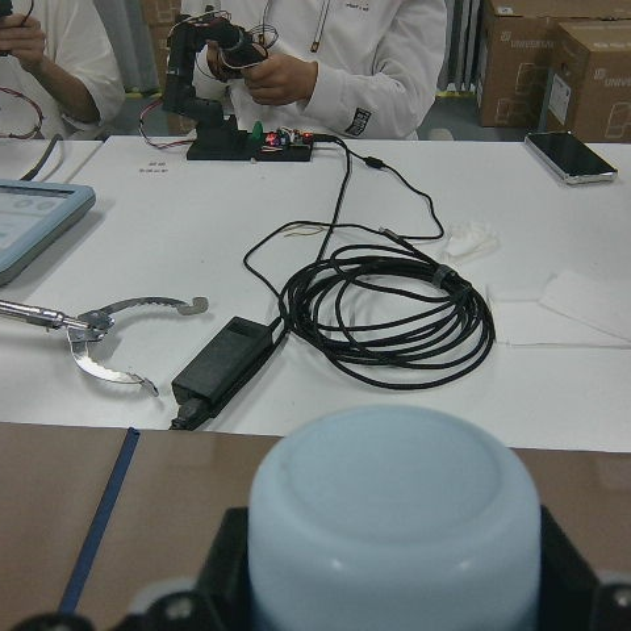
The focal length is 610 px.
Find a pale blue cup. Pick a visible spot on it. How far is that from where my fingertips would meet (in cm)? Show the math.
Where the fingertips would meet: pixel (384, 535), depth ≈ 16.0 cm
Pale blue cup: pixel (396, 515), depth ≈ 11.0 cm
Ahead = object depth - fingertip depth = 11.0 - 16.0 = -5.0 cm
Right of the fingertips ≈ -0.2 cm
Down from the fingertips ≈ -2.2 cm
Distance = √(ahead² + right² + down²) = √((-5.0)² + (-0.2)² + (-2.2)²) = 5.5 cm
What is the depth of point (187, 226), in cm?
82.2
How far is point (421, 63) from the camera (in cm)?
124.4
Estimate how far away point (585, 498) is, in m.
0.404
